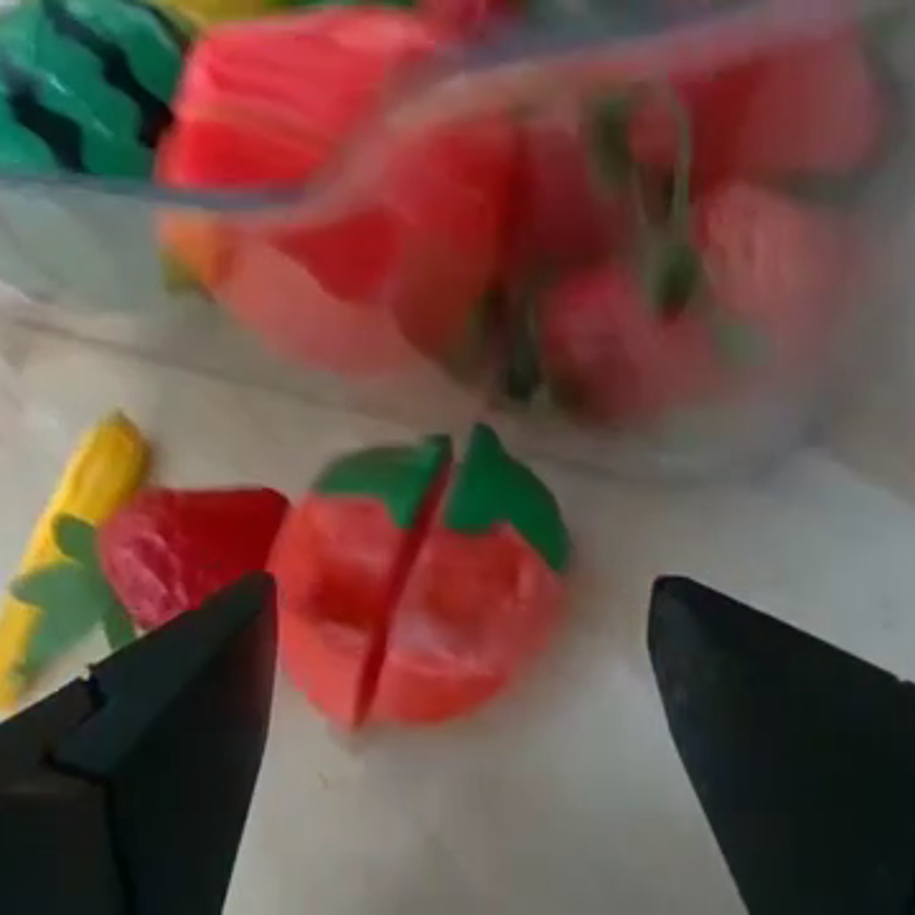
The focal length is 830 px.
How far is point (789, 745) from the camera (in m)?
0.075
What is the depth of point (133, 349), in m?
0.199
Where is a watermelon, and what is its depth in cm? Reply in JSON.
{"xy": [67, 74], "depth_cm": 14.2}
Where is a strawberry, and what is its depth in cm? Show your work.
Pixel: (181, 550)
Opposite edges: (110, 583), (270, 488)
Apparent size = √((270 - 110)² + (583 - 488)²) = 186 px
Real size ≈ 3.3 cm
Depth = focal length · real size / apparent size = 830 · 3.3 / 186 = 14.7 cm
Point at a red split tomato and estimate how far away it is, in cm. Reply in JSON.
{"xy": [423, 585], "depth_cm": 10.9}
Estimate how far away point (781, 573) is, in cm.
12.9
